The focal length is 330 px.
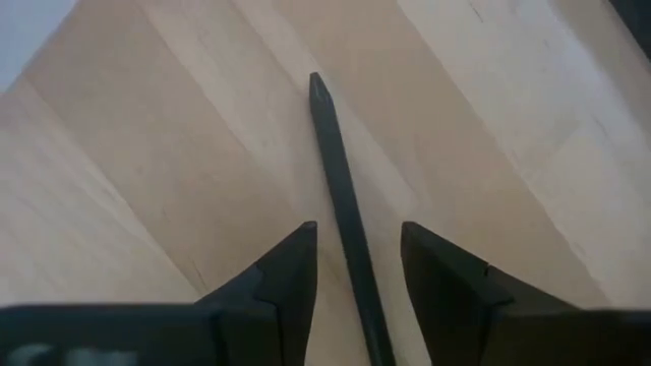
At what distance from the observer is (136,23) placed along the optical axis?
0.407 feet

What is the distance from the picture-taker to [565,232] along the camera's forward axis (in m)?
0.154

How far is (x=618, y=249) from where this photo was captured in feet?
0.523

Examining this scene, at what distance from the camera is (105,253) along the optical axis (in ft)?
0.386

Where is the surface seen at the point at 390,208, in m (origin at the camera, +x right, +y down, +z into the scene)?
(0.027, 0.012, 0.139)

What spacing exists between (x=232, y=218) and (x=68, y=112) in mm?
70

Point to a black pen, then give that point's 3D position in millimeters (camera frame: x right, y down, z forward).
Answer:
[341, 183], at (7, 1, 132)

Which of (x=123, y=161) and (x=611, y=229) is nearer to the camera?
(x=123, y=161)

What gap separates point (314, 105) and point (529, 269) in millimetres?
122

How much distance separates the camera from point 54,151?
0.117 metres

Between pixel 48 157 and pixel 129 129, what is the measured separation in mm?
28

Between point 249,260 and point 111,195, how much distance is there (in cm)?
5.5

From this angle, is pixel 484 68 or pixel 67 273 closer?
pixel 67 273

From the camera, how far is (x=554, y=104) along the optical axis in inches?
6.20

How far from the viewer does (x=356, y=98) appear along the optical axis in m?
0.139

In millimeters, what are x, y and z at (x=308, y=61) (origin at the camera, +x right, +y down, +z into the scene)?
(-7, -49, 136)

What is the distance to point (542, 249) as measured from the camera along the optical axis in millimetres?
151
